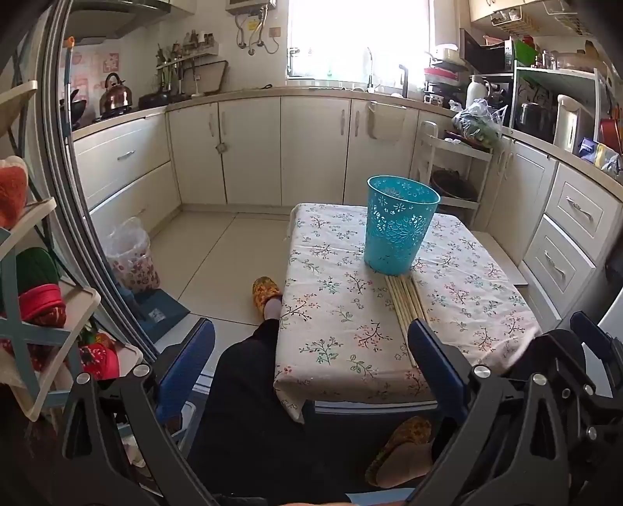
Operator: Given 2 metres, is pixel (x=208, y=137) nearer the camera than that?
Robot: Yes
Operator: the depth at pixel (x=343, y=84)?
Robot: 1.411 metres
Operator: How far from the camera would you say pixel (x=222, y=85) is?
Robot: 1.414 metres
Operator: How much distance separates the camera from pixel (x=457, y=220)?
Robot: 0.633 metres
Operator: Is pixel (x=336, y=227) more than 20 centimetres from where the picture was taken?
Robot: Yes
